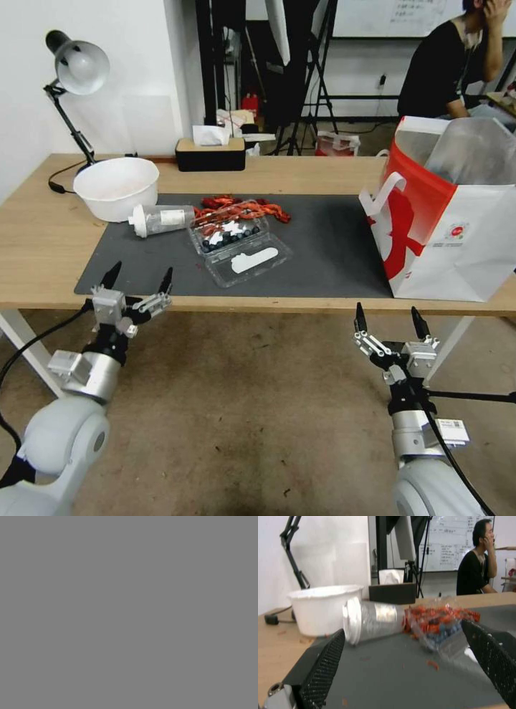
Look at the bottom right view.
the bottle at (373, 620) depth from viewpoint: 32 centimeters.
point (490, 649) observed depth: 8 centimeters.
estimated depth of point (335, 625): 38 centimeters.
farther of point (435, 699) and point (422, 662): Point (422, 662).
